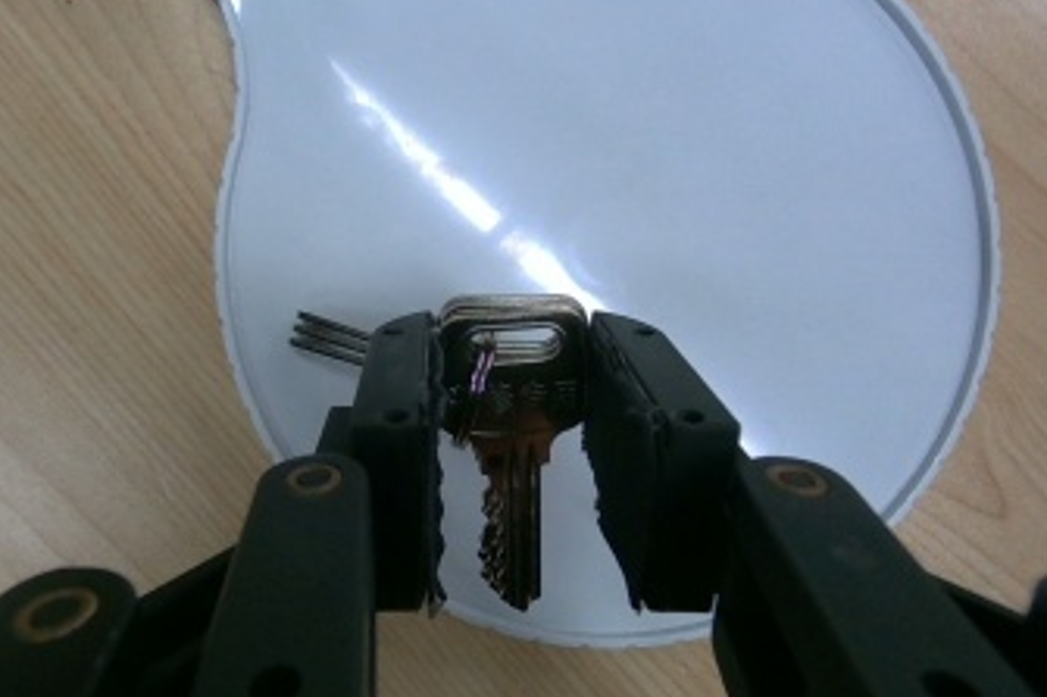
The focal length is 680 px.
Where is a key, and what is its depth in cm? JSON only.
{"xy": [507, 335], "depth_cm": 10.5}
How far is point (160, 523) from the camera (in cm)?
15.7
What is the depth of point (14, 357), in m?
0.158
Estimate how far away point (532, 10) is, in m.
0.150
